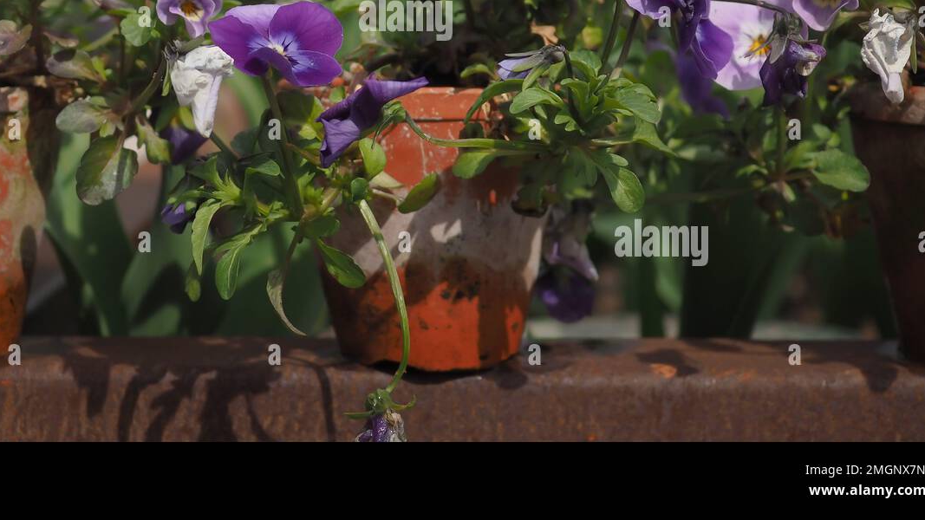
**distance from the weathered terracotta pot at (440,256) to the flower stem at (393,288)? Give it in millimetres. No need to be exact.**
Around 49 mm, point to point.

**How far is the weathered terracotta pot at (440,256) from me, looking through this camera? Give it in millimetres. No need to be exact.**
Close to 643 mm.

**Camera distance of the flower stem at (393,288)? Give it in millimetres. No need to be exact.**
I'd say 599 mm.

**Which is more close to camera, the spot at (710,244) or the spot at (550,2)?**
The spot at (550,2), I think.

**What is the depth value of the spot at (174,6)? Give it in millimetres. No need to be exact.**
The depth is 599 mm.

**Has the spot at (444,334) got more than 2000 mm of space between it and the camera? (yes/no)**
no

